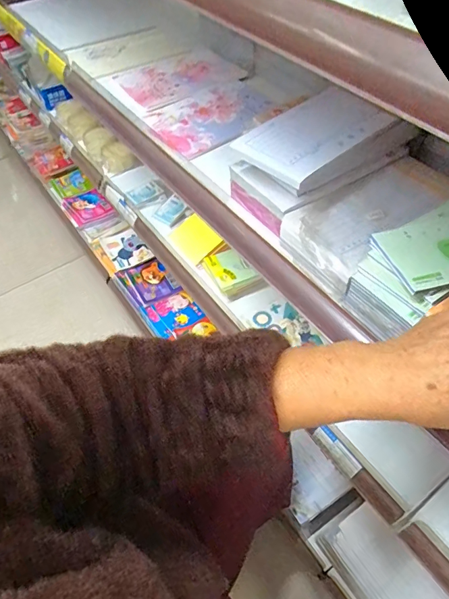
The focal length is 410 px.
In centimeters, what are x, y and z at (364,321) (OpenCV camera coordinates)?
(13.9, 2.2, 41.0)

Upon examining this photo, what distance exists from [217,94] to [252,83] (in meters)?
0.075

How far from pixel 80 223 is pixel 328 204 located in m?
1.022

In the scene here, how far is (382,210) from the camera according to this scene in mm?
466

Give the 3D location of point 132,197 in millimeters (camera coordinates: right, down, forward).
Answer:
(-201, -223, 900)

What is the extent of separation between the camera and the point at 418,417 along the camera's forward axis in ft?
0.848

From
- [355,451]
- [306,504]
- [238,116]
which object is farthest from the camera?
[306,504]

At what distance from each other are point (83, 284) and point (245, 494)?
43.78 inches

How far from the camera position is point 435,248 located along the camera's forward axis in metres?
0.384

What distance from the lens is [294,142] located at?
1.513 ft

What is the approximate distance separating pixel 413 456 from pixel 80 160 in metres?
1.007

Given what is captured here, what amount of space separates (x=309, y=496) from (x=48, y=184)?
4.277 feet

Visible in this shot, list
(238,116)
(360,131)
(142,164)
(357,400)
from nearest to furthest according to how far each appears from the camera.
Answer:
(357,400), (360,131), (238,116), (142,164)

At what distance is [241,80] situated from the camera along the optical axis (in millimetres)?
745

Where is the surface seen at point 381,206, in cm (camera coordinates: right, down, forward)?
(17.9, -10.6, 47.1)

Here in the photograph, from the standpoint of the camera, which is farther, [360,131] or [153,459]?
[360,131]

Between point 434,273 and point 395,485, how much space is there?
342mm

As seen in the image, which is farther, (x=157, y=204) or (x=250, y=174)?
(x=157, y=204)

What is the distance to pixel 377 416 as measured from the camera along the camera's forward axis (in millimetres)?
263

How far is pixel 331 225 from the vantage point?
447 millimetres

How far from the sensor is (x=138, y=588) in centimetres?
19.5

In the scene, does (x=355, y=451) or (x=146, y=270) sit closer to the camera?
(x=355, y=451)

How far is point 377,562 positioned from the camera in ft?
2.175
